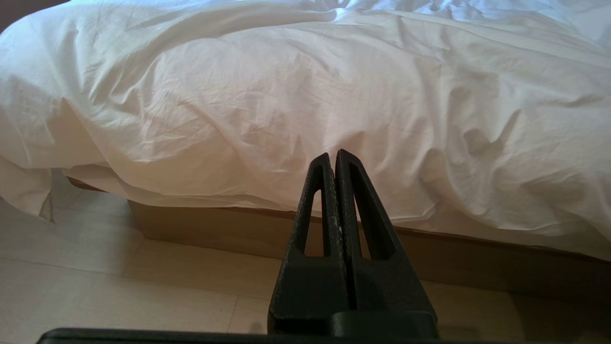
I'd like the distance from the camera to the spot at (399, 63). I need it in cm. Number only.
52.5
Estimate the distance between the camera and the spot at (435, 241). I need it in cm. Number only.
79.1
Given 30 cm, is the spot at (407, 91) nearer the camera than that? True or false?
false
